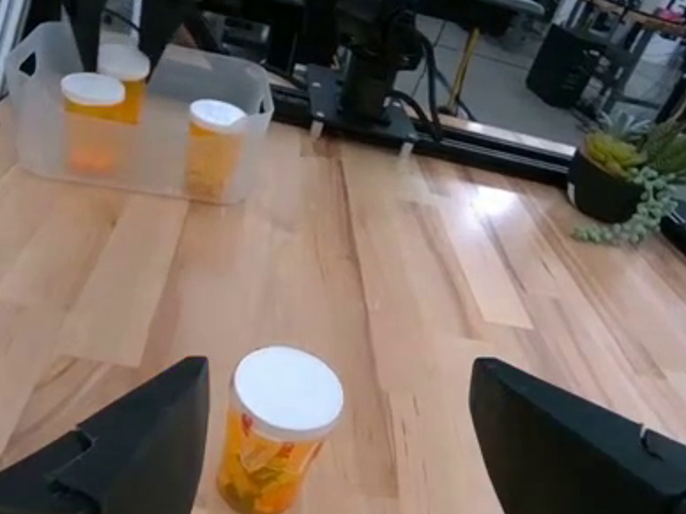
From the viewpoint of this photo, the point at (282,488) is 24 centimeters away.
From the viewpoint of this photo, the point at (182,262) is 39 centimeters away.
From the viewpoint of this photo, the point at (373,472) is 29 centimeters away.
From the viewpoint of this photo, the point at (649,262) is 61 centimeters away.
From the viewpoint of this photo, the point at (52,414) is 26 centimeters away.
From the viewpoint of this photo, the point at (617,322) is 49 centimeters away.
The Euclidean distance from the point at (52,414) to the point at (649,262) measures 57 centimeters.
